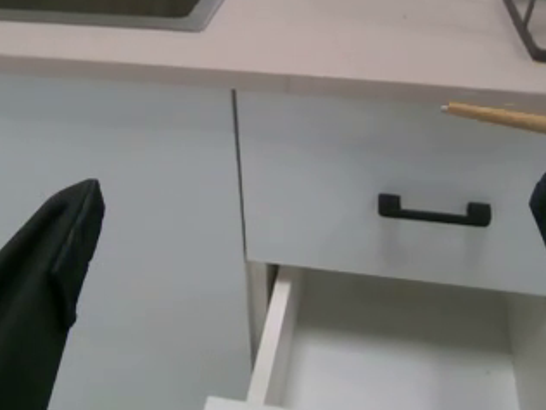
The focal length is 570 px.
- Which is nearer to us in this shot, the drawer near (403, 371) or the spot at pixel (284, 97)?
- the spot at pixel (284, 97)
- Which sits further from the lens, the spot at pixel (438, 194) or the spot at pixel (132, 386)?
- the spot at pixel (132, 386)
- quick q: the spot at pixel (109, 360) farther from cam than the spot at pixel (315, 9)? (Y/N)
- Y
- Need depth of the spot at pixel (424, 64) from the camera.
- 461 mm
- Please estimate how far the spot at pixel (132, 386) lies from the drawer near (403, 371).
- 397 mm
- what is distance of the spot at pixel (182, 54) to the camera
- 484 mm
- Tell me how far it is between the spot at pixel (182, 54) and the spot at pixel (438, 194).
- 257 mm
